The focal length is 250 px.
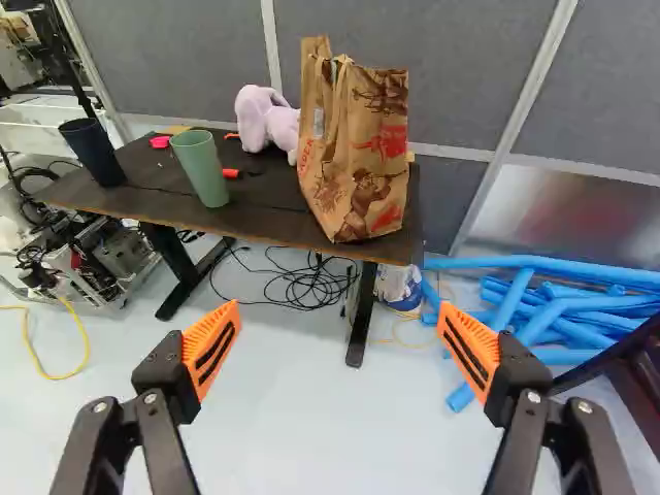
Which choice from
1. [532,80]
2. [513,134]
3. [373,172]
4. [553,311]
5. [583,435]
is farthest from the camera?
[553,311]

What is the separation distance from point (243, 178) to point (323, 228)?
35.8cm

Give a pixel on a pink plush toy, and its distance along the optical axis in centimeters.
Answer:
[268, 124], 79.3 centimeters

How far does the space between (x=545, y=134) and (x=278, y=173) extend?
0.933 meters

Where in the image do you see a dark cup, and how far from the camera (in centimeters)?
(93, 151), 63.6 centimeters

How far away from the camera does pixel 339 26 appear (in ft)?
2.534

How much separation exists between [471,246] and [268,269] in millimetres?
1066

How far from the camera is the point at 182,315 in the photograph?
1.138m

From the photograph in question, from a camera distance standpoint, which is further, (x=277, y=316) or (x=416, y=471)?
(x=277, y=316)

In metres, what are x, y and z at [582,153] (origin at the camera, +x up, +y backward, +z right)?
(0.376, -0.860, 0.868)

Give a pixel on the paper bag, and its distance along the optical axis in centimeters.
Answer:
(356,144), 39.2 centimeters

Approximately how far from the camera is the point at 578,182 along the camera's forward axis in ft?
3.035

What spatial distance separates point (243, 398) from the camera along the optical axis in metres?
0.896

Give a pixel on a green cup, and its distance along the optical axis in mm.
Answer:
(199, 168), 559 mm

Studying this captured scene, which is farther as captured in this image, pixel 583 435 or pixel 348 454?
pixel 348 454

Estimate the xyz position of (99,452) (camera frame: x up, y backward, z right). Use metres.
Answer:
(-0.071, -0.085, -0.088)

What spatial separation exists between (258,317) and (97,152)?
2.626 ft

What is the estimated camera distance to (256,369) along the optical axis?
97.0 cm

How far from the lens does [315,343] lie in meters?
1.051

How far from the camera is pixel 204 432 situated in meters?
0.818

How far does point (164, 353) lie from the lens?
4.91 inches
